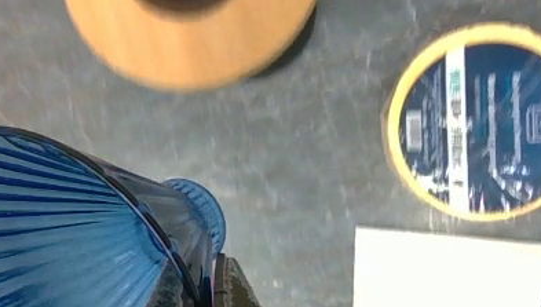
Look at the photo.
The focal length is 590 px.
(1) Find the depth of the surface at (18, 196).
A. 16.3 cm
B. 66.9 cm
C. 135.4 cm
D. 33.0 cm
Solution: A
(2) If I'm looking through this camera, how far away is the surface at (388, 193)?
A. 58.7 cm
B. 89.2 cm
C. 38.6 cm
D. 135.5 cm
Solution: C
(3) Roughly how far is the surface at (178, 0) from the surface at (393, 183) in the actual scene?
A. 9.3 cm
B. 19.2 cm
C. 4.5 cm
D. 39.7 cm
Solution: B
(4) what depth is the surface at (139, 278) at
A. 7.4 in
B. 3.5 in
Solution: A
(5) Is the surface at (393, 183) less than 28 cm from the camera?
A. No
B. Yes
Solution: A
